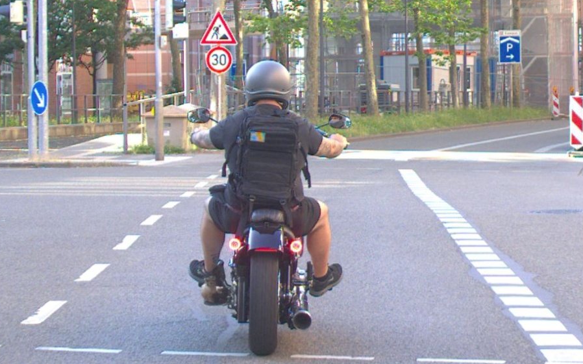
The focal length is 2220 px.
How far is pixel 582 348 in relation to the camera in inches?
490

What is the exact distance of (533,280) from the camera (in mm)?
16320

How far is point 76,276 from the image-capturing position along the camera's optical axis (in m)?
16.9

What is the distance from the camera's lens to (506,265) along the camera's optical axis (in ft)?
57.8

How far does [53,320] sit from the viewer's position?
13.8m

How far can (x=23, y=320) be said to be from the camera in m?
13.8

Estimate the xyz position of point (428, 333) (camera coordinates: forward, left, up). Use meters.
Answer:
(13.24, -0.81, -0.89)

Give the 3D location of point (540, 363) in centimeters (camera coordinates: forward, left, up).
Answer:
(1183, -132, -96)

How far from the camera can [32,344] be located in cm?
1266

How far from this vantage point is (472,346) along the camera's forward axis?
1255cm

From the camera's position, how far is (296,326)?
11853 mm

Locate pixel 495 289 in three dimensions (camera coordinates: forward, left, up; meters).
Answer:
(15.71, -1.44, -0.75)
